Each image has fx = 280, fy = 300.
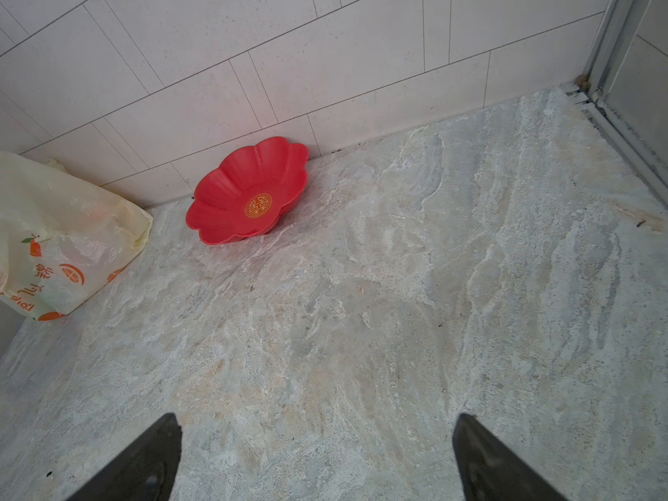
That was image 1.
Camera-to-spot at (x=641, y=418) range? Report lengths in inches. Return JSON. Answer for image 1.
{"estimate_in": 9.8}

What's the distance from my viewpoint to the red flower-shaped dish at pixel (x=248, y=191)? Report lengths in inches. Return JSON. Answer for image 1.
{"estimate_in": 23.0}

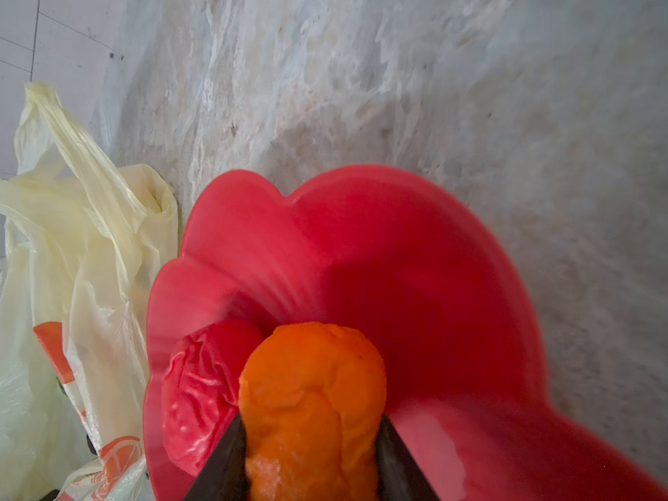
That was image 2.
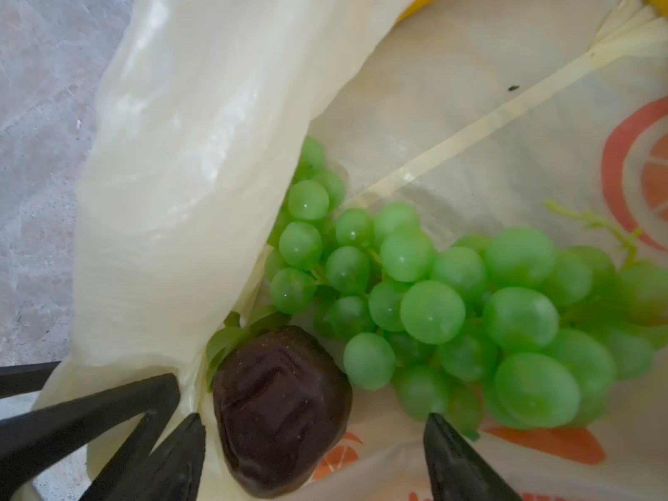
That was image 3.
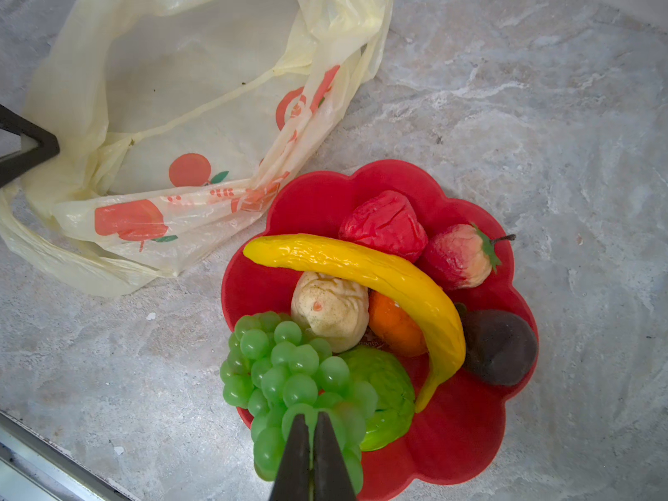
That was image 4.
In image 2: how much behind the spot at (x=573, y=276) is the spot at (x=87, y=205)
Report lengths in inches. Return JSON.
{"estimate_in": 4.6}

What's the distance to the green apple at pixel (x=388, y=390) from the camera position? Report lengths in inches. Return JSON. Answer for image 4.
{"estimate_in": 8.1}

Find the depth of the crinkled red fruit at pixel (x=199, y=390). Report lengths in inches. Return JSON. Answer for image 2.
{"estimate_in": 4.7}

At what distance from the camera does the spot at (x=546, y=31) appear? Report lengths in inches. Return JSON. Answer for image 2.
{"estimate_in": 3.9}

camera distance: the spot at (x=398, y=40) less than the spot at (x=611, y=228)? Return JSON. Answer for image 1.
{"estimate": false}

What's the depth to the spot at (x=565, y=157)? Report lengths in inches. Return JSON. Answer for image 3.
{"estimate_in": 5.8}

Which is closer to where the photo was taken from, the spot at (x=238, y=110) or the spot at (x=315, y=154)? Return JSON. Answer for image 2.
{"estimate": "spot at (x=315, y=154)"}

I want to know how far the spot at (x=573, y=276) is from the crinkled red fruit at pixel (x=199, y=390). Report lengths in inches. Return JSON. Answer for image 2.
{"estimate_in": 5.8}

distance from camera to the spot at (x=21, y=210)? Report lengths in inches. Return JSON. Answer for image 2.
{"estimate_in": 7.5}

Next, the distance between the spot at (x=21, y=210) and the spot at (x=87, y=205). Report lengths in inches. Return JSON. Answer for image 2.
{"estimate_in": 1.6}

